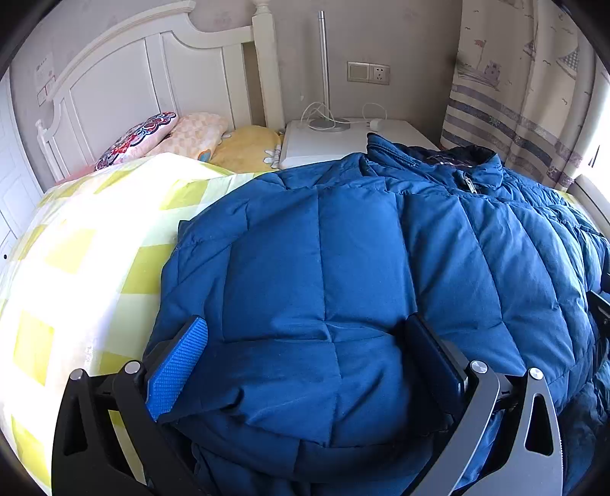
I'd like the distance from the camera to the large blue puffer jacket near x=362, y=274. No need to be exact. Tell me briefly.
I'd estimate 11cm.

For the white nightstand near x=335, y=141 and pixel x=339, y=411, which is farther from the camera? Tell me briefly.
The white nightstand near x=335, y=141 is more distant.

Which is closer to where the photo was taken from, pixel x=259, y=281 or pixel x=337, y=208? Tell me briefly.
Pixel x=259, y=281 sits closer.

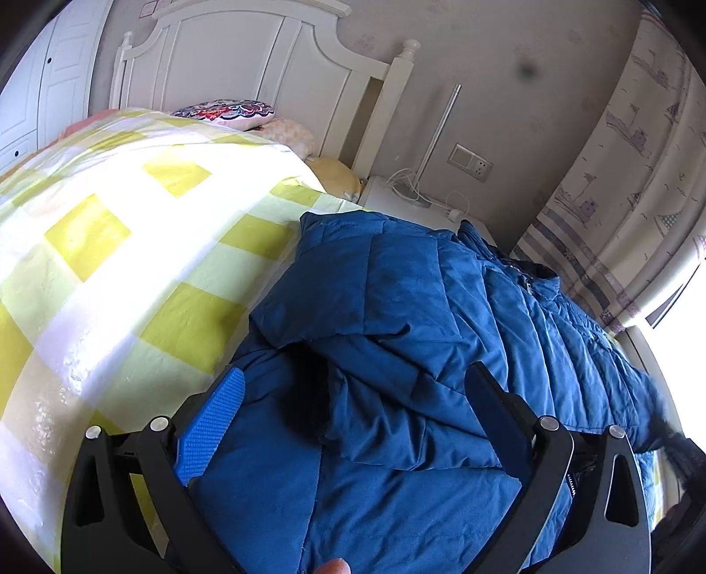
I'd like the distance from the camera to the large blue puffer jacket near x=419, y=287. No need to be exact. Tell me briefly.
I'd estimate 14cm.

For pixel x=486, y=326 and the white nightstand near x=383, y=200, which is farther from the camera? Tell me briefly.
The white nightstand near x=383, y=200 is more distant.

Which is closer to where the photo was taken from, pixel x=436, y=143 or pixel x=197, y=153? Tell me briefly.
Pixel x=197, y=153 sits closer.

